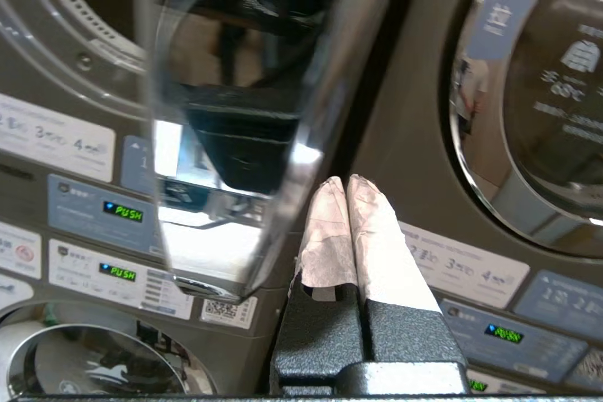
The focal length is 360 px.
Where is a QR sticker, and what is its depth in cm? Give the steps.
Pixel: (221, 313)
Edge pixels: (203, 304), (253, 313)
Span in pixels = √((253 - 203)² + (313 - 304)²) = 51 px
Real span ≈ 10.3 cm
Distance from the camera = focal length · real span / span in pixels = 360 · 10.3 / 51 = 72.7 cm
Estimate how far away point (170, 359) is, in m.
0.80
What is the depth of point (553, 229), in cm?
57.5
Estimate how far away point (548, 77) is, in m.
0.50
